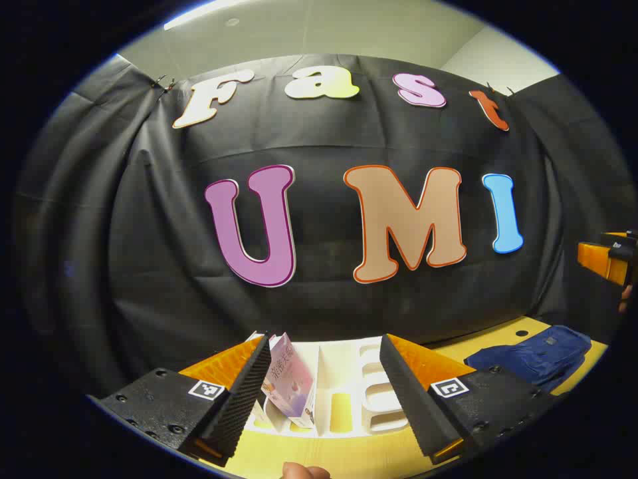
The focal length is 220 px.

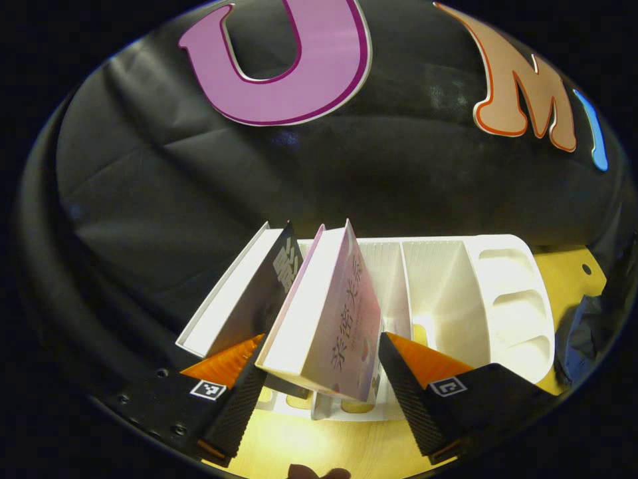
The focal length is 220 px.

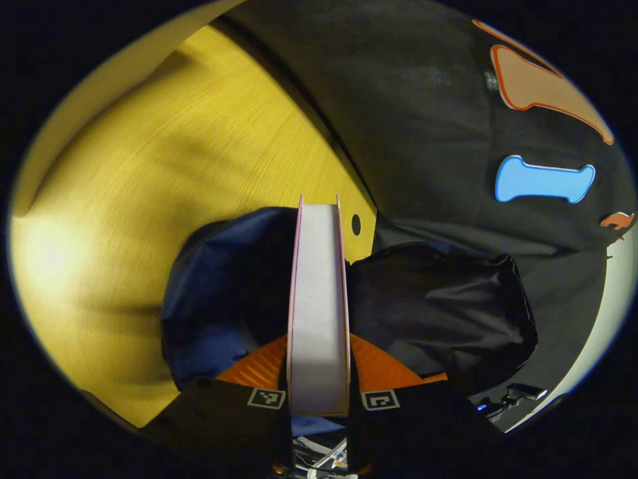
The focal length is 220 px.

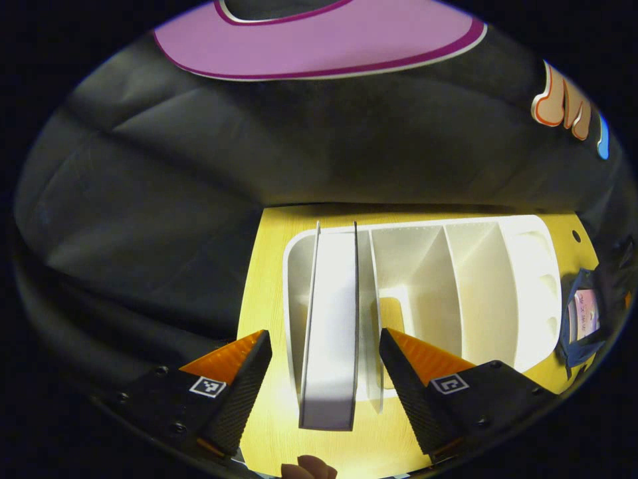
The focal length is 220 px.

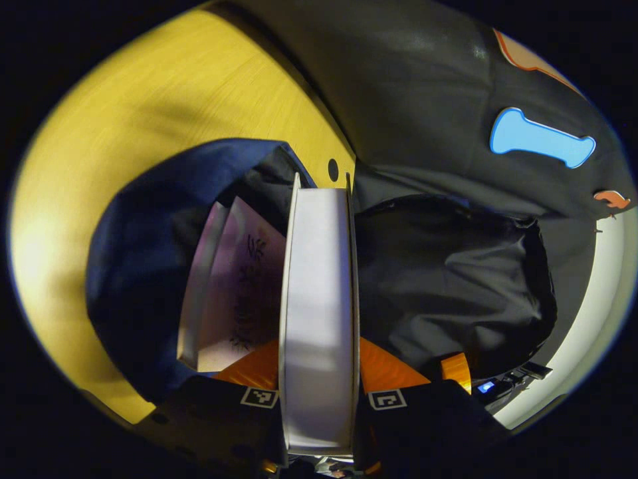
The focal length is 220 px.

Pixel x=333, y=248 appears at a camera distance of 5 inches.
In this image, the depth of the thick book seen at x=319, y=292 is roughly 4 inches.
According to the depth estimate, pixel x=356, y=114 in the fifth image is 13 inches from the camera.
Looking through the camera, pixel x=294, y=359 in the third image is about 4 inches away.
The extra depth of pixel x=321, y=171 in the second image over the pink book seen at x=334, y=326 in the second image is 6 inches.
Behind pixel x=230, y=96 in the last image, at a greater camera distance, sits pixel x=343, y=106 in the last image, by 5 inches.
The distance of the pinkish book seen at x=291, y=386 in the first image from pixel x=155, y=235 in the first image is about 22 inches.
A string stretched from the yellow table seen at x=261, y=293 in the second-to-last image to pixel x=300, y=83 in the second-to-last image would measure 13 inches.
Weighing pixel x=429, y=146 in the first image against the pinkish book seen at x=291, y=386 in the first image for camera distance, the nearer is the pinkish book seen at x=291, y=386 in the first image.
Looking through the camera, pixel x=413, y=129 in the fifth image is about 12 inches away.
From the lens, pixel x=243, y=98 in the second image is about 7 inches away.
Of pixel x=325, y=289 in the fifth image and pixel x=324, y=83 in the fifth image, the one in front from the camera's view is pixel x=325, y=289 in the fifth image.
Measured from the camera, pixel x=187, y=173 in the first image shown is 20 inches away.
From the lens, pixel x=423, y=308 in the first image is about 19 inches away.
